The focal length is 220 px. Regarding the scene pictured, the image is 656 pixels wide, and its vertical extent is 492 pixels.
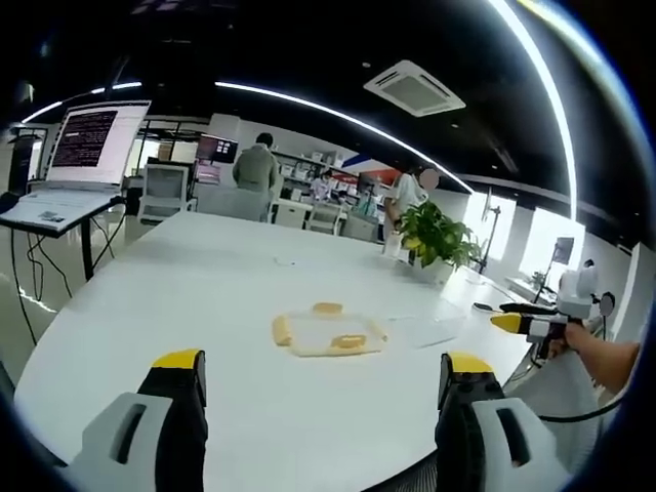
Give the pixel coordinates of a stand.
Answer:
[86, 244]

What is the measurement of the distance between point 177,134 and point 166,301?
19.793ft

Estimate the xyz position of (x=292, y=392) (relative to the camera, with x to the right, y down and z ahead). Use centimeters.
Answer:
(-3.8, 16.3, 21.9)

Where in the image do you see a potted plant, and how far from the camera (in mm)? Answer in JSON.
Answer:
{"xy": [437, 236], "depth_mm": 772}

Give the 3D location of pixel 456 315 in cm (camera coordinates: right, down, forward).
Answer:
(41.4, 18.9, 56.9)

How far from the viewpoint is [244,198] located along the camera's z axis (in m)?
1.430

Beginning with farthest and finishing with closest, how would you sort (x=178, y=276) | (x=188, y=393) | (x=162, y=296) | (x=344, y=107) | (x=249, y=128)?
(x=249, y=128) > (x=344, y=107) > (x=178, y=276) > (x=162, y=296) > (x=188, y=393)

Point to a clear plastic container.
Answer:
(326, 334)

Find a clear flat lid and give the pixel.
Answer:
[427, 329]

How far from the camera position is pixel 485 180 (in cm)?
456.3

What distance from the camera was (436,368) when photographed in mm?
310

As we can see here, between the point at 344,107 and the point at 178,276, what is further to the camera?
the point at 344,107

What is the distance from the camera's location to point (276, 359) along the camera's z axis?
10.54 inches

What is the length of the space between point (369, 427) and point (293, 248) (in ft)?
2.290

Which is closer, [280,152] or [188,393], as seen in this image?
[188,393]

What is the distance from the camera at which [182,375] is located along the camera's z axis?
69 millimetres

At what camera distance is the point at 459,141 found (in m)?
3.556

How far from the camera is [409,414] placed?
0.681 feet

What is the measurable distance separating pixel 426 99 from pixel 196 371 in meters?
3.398

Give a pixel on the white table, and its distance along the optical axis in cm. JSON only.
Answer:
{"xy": [205, 297], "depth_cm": 35.3}

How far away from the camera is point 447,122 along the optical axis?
306.0 centimetres

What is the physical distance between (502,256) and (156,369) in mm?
5817
